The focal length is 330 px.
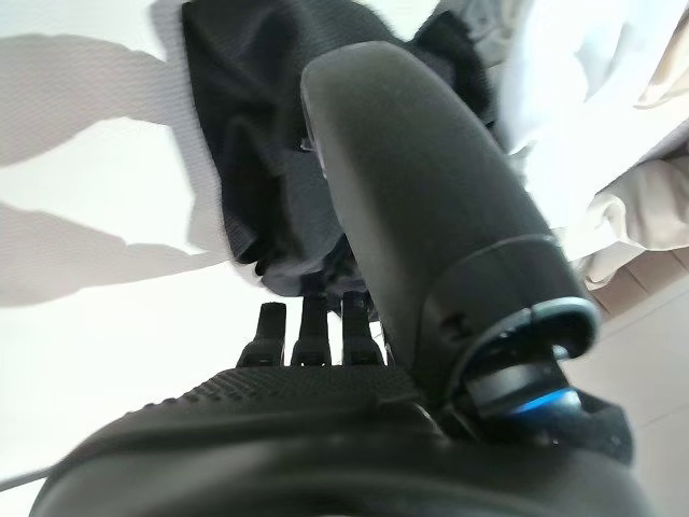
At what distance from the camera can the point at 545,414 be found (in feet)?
0.168

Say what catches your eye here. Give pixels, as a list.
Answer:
- black garment (280, 162)
